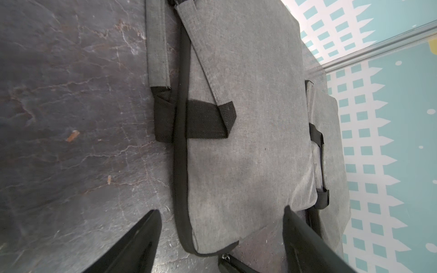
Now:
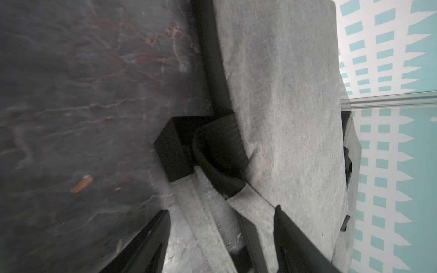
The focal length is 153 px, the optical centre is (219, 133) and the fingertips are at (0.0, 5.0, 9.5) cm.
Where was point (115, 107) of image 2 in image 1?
[86, 83]
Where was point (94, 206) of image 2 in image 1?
[84, 151]
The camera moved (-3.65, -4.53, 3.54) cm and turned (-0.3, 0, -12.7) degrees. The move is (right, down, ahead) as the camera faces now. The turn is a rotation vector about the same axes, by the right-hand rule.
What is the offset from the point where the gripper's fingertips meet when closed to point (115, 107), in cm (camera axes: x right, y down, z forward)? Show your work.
Match in image 1: (86, 83)
Lens distortion: small
Without the rotation = (86, 83) rotated by (0.3, 0, 12.7) degrees = (100, 54)
Shift in y = 54 - 107 = -53 px
Pixels from centre = 54 - 133 = -79 px
Depth = (focal length * move down - pixels from centre * move ahead) / shift = (153 * (-4.53) - (-79) * 3.54) / (-53) = (-693.09 - (-279.66)) / (-53) = -413.43 / (-53) = 7.8 cm
Right of the camera = (x - centre x) * depth / focal length = (115 - 219) * 7.8 / 153 = -5.3 cm
Down from the camera = (y - centre y) * depth / focal length = (107 - 133) * 7.8 / 153 = -1.3 cm
Offset = (right, down, depth) - fingertips = (-5.3, -1.3, 7.8) - (0.0, 5.0, 9.5) = (-5.3, -6.3, -1.7) cm
Is that point where the fingertips would close? no
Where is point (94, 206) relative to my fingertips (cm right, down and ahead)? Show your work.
Match in image 1: (84, 151)
Lens distortion: small
Without the rotation = (84, 151) rotated by (0.3, 0, 12.7) degrees = (83, 120)
Shift in y = 120 - 206 = -86 px
Pixels from centre = 120 - 133 = -13 px
Depth = (focal length * move down - pixels from centre * move ahead) / shift = (153 * (-4.53) - (-13) * 3.54) / (-86) = (-693.09 - (-46.02)) / (-86) = -647.07 / (-86) = 7.5 cm
Right of the camera: about -6.2 cm
Down from the camera: about 3.4 cm
Offset = (right, down, depth) - fingertips = (-6.2, 3.4, 7.5) - (0.0, 5.0, 9.5) = (-6.2, -1.6, -2.0) cm
Is that point where the fingertips would close? no
